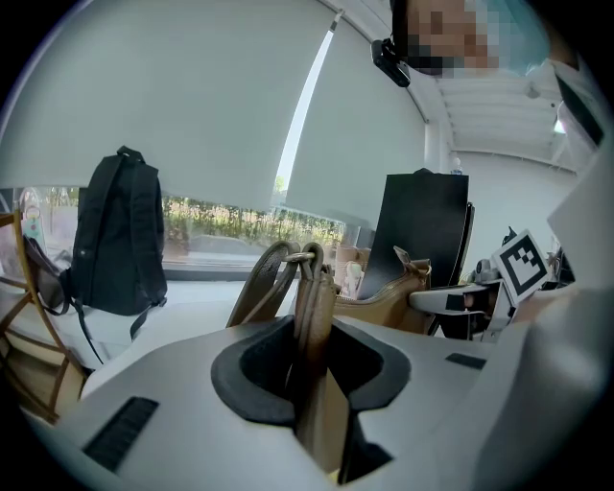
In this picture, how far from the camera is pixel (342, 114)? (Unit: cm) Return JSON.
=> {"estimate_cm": 65.2}
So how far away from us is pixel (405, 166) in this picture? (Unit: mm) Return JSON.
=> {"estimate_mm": 1182}
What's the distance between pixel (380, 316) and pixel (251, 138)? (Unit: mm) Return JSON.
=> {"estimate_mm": 700}
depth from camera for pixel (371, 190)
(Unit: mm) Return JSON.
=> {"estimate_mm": 940}
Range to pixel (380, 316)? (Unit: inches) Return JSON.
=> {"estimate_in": 5.8}
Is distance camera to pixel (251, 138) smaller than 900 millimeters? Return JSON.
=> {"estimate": true}
